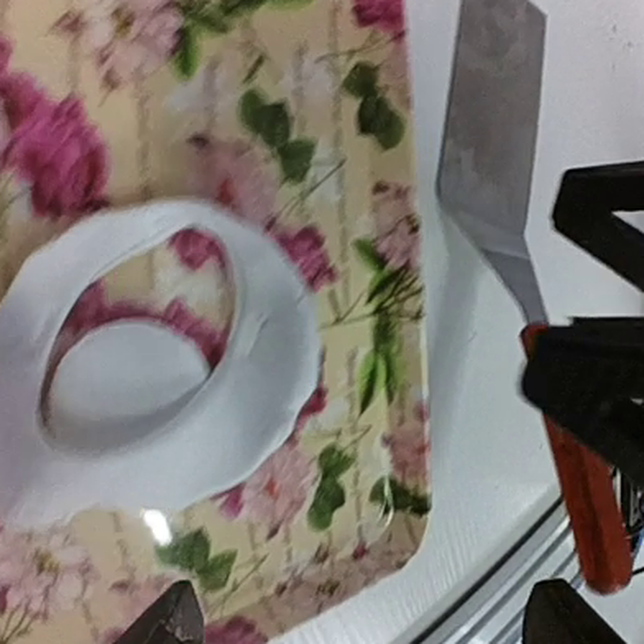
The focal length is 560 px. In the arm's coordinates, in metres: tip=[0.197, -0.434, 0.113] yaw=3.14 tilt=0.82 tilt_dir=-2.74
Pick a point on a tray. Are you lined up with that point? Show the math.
Tray: pixel (55, 81)
Spot straight below the gripper: (161, 462)
Offset right in the image: about -0.027 m
Offset up in the image: about 0.115 m
Image right, in the arm's axes = (cos(yaw), sin(yaw)) = (cos(3.14), sin(3.14)) = (-1.000, 0.002)
Image up, in the arm's axes = (-sin(yaw), cos(yaw)) = (-0.002, -1.000)
Move = offset right * image right + offset up * image up = -0.027 * (-1.000, 0.002) + 0.115 * (-0.002, -1.000) = (0.027, -0.115) m
Goal = tip + move = (0.197, -0.434) + (0.027, -0.115) = (0.224, -0.549) m
Distance to move = sqrt(0.027^2 + (-0.115)^2) = 0.118 m
Lined up (within 0.02 m)? 0.118 >= 0.02, so no
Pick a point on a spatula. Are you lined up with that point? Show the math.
Spatula: pixel (496, 76)
Spot straight below the gripper: (161, 462)
Offset right in the image: about 0.177 m
Offset up in the image: about 0.150 m
Image right, in the arm's axes = (cos(yaw), sin(yaw)) = (cos(3.14), sin(3.14)) = (-1.000, 0.002)
Image up, in the arm's axes = (-sin(yaw), cos(yaw)) = (-0.002, -1.000)
Move = offset right * image right + offset up * image up = 0.177 * (-1.000, 0.002) + 0.150 * (-0.002, -1.000) = (-0.177, -0.150) m
Goal = tip + move = (0.197, -0.434) + (-0.177, -0.150) = (0.020, -0.584) m
Distance to move = sqrt((-0.177)^2 + (-0.150)^2) = 0.232 m
Lined up (within 0.02 m)? 0.232 >= 0.02, so no
